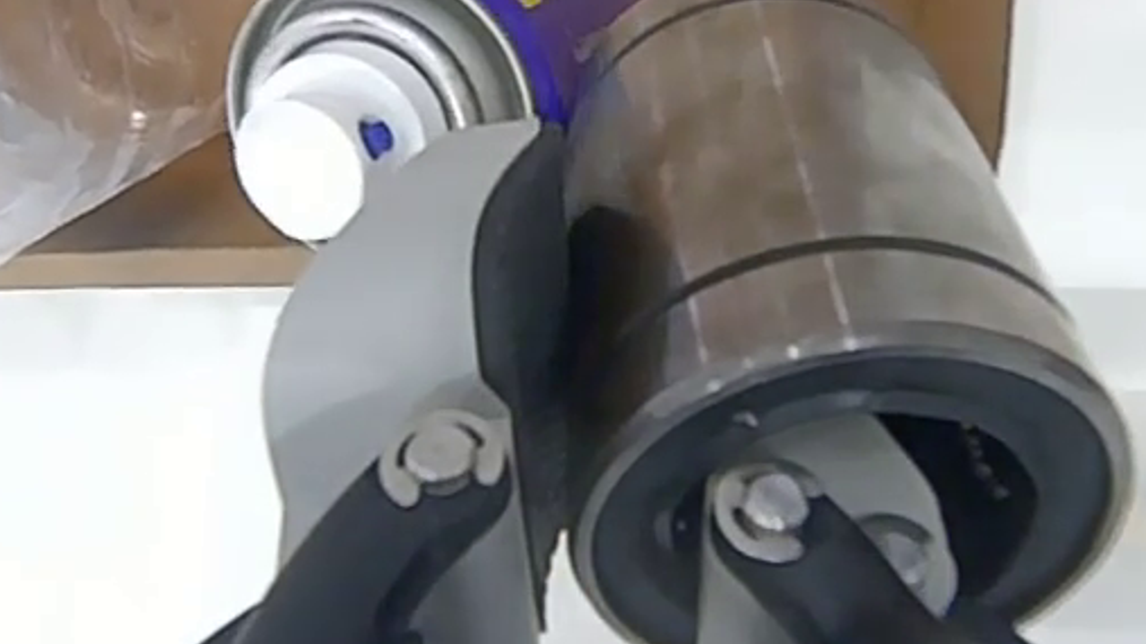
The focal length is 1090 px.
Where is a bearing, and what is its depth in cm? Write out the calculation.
Position in the image: (839, 209)
Endpoints: (561, 338), (1043, 277)
Size in the image = √((1043 - 561)² + (338 - 277)²) = 486 px
Actual size ≈ 5.3 cm
Distance = focal length · actual size / size in the image = 1090 · 5.3 / 486 = 11.9 cm
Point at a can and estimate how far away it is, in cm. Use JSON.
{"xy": [459, 25], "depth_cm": 14.3}
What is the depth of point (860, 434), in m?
0.112
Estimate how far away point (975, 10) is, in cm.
16.8
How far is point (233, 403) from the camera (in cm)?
28.2
